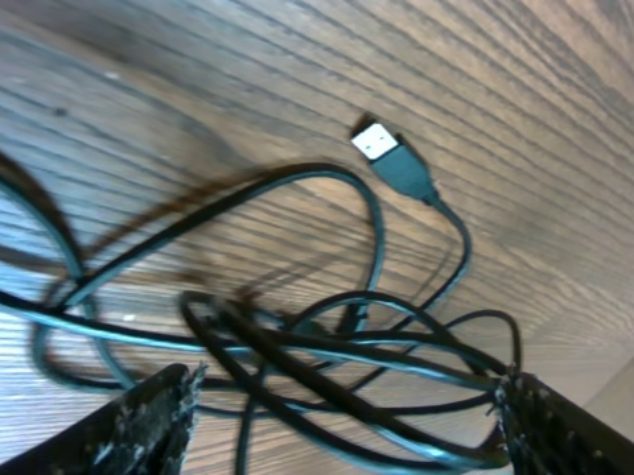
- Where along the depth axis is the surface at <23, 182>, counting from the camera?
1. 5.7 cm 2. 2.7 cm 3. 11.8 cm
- 3
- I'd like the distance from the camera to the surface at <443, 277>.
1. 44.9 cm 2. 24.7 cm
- 2
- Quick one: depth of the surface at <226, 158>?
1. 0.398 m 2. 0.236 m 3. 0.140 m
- 3
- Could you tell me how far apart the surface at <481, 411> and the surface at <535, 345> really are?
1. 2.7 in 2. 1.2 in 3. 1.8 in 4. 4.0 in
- 4
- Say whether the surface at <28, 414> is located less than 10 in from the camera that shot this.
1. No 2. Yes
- 2
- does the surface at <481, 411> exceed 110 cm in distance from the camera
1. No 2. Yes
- 1
